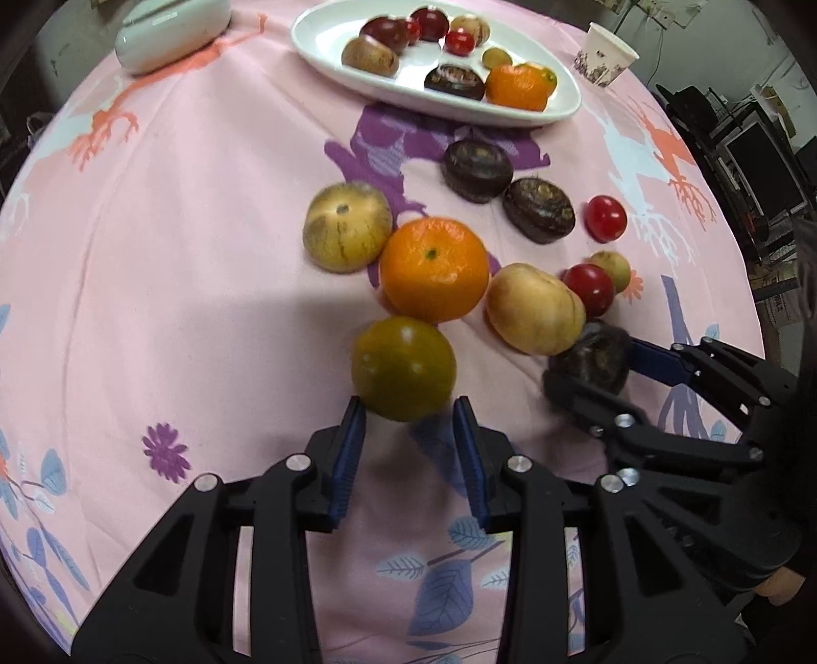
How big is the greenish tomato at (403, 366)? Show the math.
Real size ≈ 3.8 cm
Edge pixels: (403, 316), (403, 422)
Size in the image = 422 − 316 = 106 px
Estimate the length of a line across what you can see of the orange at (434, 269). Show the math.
Real size ≈ 4.4 cm
Edge pixels: (381, 254), (488, 284)
Size in the image = √((488 − 381)² + (284 − 254)²) = 111 px
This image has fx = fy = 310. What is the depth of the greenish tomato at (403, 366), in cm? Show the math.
Depth = focal length × real size / size in the image = 310 × 3.8 / 106 = 11.1 cm
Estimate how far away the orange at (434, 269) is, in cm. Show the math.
Depth = focal length × real size / size in the image = 310 × 4.4 / 111 = 12.3 cm
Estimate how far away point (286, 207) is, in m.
0.14
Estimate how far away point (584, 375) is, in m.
0.13
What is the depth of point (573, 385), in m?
0.12
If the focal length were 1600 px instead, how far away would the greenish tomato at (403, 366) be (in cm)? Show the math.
Depth = focal length × real size / size in the image = 1600 × 3.8 / 106 = 57.4 cm
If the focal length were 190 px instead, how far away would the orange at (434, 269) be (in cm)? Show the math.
Depth = focal length × real size / size in the image = 190 × 4.4 / 111 = 7.5 cm
